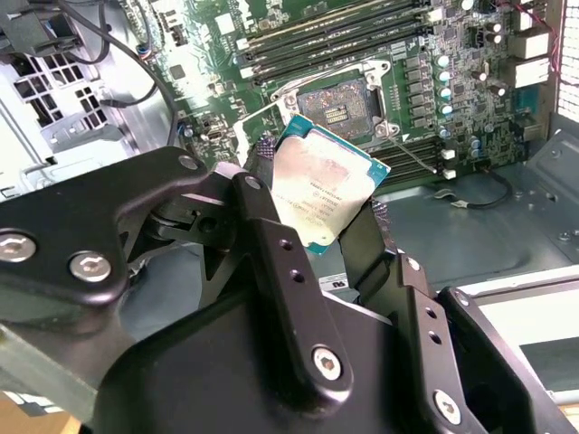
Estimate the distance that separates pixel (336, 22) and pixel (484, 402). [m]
0.273 meters

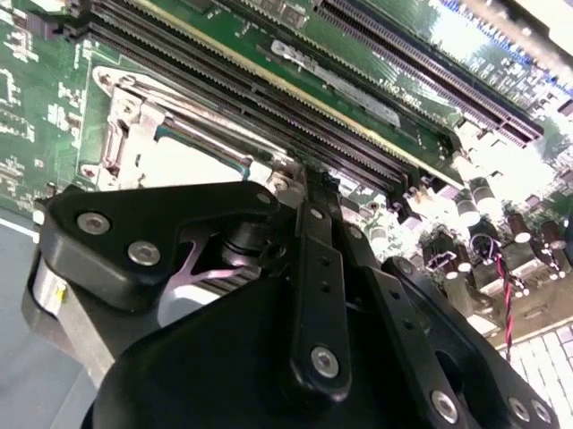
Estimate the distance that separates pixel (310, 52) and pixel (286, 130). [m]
0.034 meters

